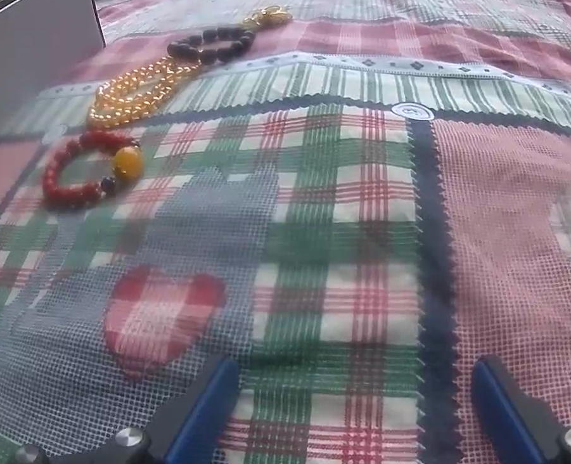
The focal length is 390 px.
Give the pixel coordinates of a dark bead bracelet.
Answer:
(211, 44)

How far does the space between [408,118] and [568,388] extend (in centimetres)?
15.0

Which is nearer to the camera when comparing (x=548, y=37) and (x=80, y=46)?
(x=548, y=37)

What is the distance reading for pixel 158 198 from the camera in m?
0.17

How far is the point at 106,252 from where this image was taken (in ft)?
0.52

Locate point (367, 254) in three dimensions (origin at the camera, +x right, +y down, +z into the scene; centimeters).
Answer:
(3.0, 0.8, 13.9)

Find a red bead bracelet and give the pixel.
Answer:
(87, 170)

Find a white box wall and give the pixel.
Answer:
[11,50]

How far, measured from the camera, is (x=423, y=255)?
135 millimetres

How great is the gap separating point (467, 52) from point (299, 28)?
141 mm

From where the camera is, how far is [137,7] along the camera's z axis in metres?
0.46

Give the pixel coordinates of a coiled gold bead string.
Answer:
[138,94]

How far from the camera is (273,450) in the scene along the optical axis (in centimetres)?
9.9

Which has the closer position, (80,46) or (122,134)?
(122,134)

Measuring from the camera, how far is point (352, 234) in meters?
0.15

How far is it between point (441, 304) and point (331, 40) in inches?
9.19

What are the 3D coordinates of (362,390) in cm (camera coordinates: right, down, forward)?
(2.2, 4.7, 10.8)

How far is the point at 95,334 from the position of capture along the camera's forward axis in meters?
0.13

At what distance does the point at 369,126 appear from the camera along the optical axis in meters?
0.18

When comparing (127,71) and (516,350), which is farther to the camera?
(127,71)

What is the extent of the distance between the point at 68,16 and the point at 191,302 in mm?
348
